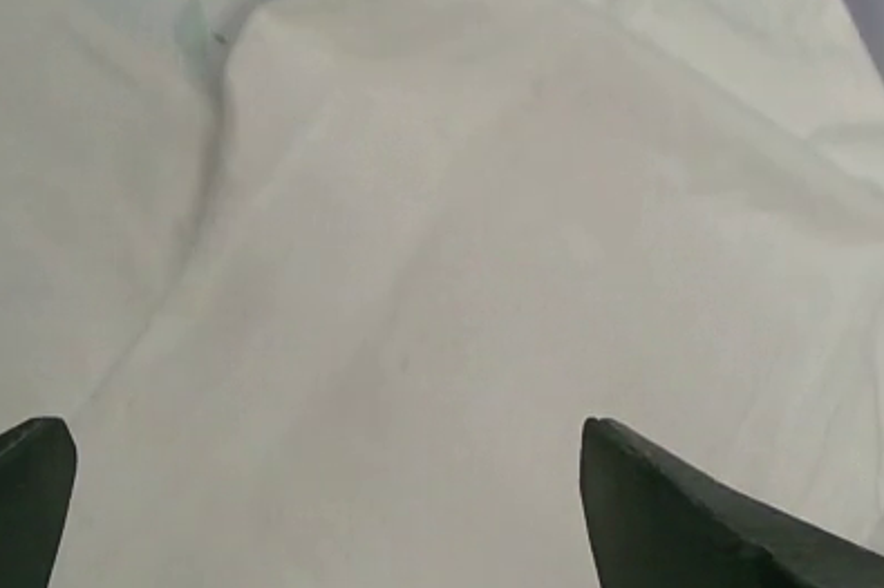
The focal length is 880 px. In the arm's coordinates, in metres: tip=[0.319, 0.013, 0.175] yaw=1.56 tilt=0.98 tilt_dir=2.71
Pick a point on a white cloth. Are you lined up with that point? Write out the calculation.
White cloth: at (424, 195)
Where the gripper would land if lowered vertically: (80, 370)
Error right in the image ~ 0.140 m
Error up in the image ~ 0.069 m
Image right, in the arm's axes = (cos(yaw), sin(yaw)) = (cos(1.56), sin(1.56)) = (0.011, 1.000)
Image up, in the arm's axes = (-sin(yaw), cos(yaw)) = (-1.000, 0.011)
Move = error right * image right + error up * image up = 0.140 * (0.011, 1.000) + 0.069 * (-1.000, 0.011) = (-0.067, 0.141) m
Target = tip + move = (0.319, 0.013) + (-0.067, 0.141) = (0.252, 0.154) m
Distance to move = sqrt((-0.067)**2 + 0.141**2) = 0.156 m
Lined up (within 0.02 m)? 0.156 >= 0.02, so no
